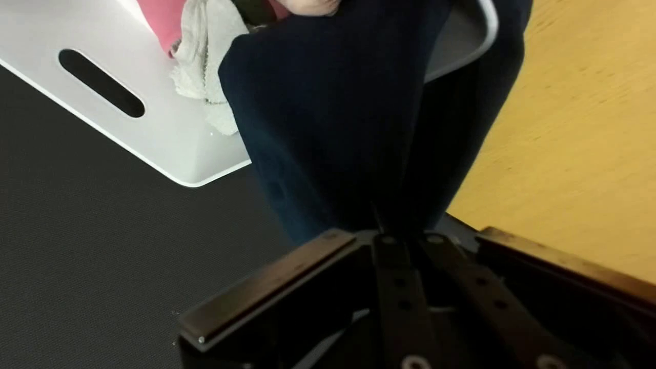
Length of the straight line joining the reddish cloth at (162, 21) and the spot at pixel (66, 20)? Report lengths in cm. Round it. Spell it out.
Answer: nine centimetres
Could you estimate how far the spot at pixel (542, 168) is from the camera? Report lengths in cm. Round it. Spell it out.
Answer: fifty-seven centimetres
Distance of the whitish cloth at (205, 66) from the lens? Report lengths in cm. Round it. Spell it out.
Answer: thirty-nine centimetres
